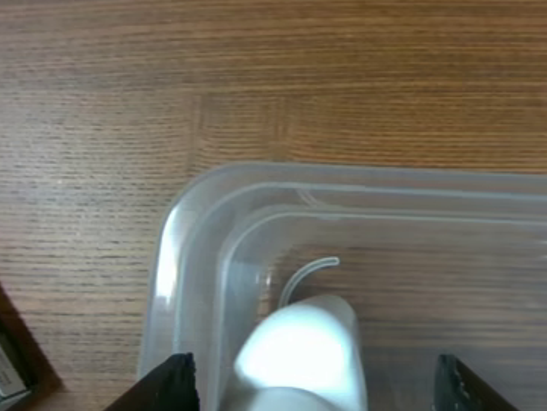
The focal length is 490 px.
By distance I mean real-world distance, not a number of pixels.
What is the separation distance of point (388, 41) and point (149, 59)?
0.107m

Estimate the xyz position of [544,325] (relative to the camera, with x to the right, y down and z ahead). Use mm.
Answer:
(108, 48, 186)

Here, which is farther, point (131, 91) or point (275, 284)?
point (131, 91)

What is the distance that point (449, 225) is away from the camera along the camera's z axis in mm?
197

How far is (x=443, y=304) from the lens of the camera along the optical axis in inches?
7.58

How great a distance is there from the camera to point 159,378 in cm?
8.2

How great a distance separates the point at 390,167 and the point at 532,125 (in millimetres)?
64

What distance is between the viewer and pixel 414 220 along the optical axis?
0.654 feet

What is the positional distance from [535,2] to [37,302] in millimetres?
251

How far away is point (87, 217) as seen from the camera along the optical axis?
0.710 feet

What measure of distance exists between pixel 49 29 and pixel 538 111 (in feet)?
0.725

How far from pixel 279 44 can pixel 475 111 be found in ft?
0.296

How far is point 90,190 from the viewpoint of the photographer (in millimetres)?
218

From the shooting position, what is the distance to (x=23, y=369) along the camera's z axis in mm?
203

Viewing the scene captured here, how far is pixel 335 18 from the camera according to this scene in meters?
0.217

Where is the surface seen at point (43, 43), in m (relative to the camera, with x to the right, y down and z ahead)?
(-0.104, -0.074, 0.232)

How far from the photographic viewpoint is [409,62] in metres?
0.210

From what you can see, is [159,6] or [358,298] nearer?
[358,298]

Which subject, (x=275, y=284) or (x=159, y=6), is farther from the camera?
(x=159, y=6)

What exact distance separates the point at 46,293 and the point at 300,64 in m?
0.145

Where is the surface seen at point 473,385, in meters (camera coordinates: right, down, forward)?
(0.032, 0.029, 0.076)
